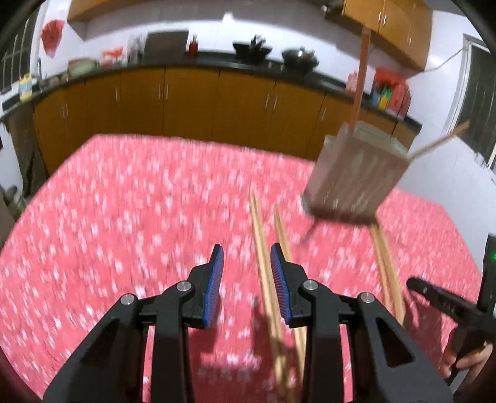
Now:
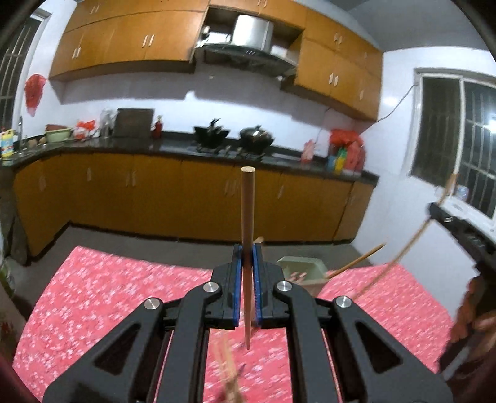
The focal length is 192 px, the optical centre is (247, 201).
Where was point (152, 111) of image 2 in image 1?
[186, 32]
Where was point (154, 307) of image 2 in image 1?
on the gripper
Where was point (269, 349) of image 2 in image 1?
[338, 250]
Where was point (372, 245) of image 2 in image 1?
hidden
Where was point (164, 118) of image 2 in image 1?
[199, 39]
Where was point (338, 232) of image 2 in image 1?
hidden
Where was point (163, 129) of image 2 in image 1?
[198, 48]
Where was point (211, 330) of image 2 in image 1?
[262, 215]
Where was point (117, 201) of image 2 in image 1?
[147, 118]
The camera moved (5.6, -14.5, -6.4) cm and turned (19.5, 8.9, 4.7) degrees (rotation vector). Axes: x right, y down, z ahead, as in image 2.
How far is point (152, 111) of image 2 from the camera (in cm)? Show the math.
Same point in image 1: (186, 32)
Lens distortion: too large to triangulate
Depth by eye: about 153.6 cm
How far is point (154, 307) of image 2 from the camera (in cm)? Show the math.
Same point in image 1: it moves with the camera, so can't triangulate
Depth by eye: about 5.8 cm
